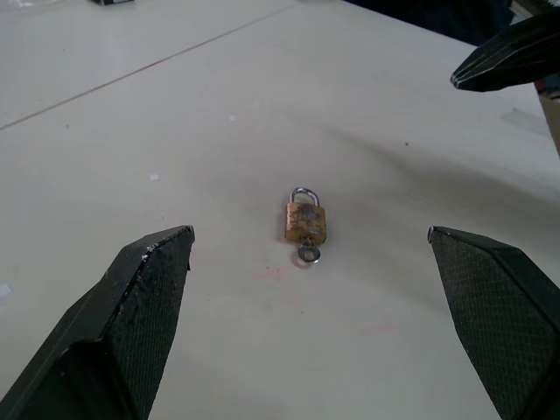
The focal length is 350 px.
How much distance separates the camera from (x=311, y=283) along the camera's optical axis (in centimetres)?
16.9

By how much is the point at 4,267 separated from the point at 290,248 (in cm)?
12.7

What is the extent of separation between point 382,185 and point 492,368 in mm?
173

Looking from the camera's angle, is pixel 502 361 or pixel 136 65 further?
pixel 136 65

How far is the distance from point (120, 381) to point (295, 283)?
0.371ft

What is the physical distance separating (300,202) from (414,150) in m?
0.137

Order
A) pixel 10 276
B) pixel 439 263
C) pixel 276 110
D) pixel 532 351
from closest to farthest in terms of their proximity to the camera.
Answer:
pixel 532 351, pixel 439 263, pixel 10 276, pixel 276 110

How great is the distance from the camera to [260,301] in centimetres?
15.5

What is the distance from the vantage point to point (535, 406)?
0.199 feet

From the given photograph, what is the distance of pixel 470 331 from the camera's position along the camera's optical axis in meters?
0.081

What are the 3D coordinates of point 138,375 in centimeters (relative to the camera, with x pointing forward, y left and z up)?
(6.5, 2.7, -3.2)

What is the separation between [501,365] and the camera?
0.069 meters

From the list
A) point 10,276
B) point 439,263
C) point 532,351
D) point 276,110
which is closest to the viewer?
point 532,351

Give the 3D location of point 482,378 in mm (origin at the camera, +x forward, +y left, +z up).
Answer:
(76, -45, -37)

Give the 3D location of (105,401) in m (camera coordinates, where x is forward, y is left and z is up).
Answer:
(0.059, 0.030, -0.033)

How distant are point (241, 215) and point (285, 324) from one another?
0.219ft

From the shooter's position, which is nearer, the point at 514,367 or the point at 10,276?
the point at 514,367

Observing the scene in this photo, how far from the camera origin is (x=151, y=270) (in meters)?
0.074

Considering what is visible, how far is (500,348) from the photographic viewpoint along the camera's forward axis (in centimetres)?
7.0

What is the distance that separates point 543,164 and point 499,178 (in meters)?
0.077

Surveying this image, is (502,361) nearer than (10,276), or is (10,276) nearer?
(502,361)

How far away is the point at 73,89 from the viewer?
0.815 ft

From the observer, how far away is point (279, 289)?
16.3cm
